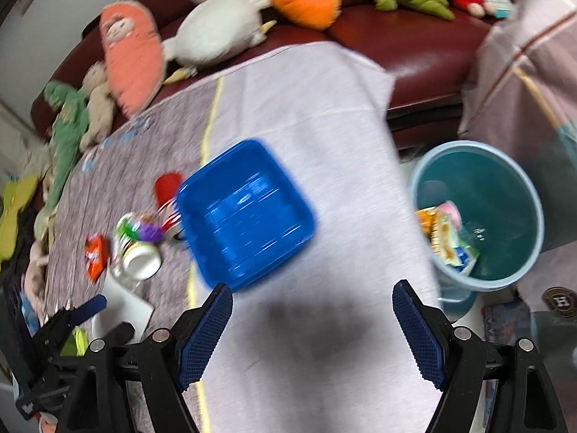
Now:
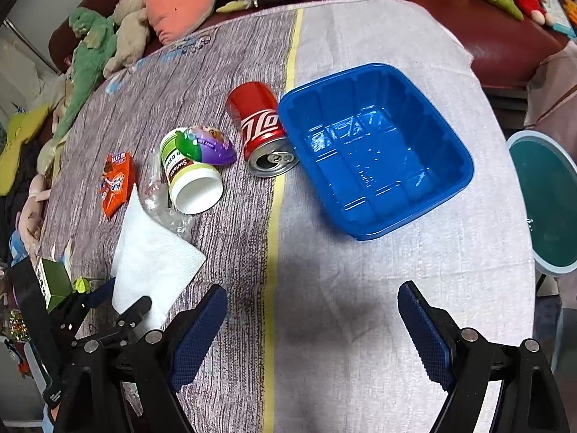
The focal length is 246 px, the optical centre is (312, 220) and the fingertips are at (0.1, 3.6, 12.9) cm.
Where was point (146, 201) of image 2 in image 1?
[113, 270]
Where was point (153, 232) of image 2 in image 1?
[118, 292]
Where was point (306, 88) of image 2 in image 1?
[193, 178]
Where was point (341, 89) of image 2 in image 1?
[222, 170]
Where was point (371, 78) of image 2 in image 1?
[245, 153]
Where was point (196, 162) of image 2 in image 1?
[137, 242]
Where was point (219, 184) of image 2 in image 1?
[157, 255]
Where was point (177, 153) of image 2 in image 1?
[125, 236]
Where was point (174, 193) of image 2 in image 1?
[125, 265]
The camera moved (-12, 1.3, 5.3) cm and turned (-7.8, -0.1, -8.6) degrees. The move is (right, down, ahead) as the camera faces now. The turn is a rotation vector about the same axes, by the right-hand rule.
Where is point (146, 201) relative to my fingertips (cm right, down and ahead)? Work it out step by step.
Same point in image 1: (113, 270)
Lens distortion: too large to triangulate
Estimated depth ~ 22.4 cm
Right of the camera ~ -18.1 cm
Down from the camera ~ -2.1 cm
From the fingertips = (right, down, depth) - fingertips = (-18.1, -2.1, 22.4) - (0.1, 3.6, 12.9) = (-18.2, -5.7, 9.5) cm
Is that point where the fingertips would close? no
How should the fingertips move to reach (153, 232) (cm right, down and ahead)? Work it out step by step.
Same point in image 1: (118, 292)
Lens distortion: too large to triangulate
Estimated depth ~ 19.9 cm
Right of the camera ~ -15.1 cm
Down from the camera ~ 1.1 cm
From the fingertips = (right, down, depth) - fingertips = (-15.1, 1.1, 19.9) - (0.1, 3.6, 12.9) = (-15.2, -2.5, 7.0) cm
Is that point where the fingertips would close? no
